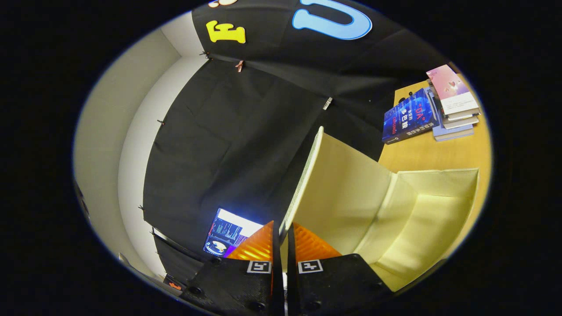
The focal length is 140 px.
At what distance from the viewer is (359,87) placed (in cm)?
67.6

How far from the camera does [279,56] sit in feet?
2.230

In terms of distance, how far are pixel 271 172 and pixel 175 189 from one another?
0.810 meters

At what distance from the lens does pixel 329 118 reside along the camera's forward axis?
906mm

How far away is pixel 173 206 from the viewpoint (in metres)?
0.891

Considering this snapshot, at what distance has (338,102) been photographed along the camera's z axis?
2.869 ft

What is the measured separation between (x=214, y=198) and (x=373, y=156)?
1.201m

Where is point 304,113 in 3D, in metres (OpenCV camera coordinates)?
(0.131, -0.387, 0.910)

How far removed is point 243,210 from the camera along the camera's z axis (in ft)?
3.055

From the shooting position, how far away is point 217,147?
3.044ft

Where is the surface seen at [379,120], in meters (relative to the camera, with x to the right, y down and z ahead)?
(0.670, -0.351, 0.820)

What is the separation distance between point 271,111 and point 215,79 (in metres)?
0.656

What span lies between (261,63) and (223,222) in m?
1.314

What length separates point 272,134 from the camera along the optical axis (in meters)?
0.916

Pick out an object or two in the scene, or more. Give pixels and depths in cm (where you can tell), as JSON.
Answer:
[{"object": "table", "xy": [421, 153]}, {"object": "lid", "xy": [347, 193]}, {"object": "box", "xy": [439, 206]}, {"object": "lit screen", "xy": [230, 232], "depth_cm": 79.1}]
